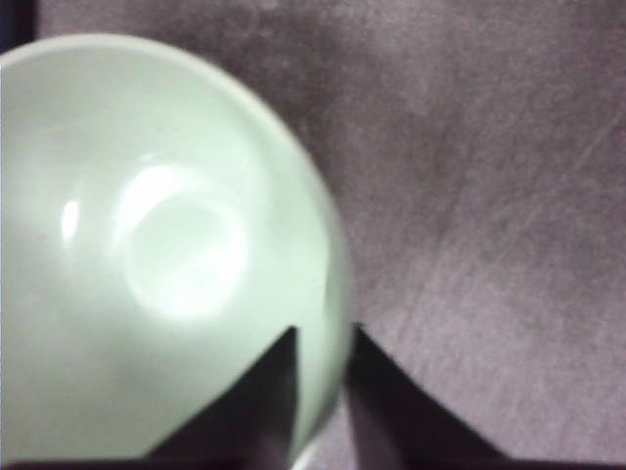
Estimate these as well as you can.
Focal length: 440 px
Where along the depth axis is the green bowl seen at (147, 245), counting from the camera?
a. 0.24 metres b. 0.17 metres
b
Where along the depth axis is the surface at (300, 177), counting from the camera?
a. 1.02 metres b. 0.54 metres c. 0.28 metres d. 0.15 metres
d
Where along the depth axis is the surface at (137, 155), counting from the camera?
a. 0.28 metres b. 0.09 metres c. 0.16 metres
c
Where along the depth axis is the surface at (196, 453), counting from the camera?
0.07 metres
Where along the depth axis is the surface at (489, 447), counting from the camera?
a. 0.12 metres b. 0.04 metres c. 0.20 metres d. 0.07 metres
d
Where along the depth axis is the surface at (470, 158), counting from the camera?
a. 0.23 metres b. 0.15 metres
b
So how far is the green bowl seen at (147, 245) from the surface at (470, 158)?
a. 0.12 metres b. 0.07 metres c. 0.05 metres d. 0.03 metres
a
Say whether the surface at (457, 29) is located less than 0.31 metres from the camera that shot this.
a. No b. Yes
b
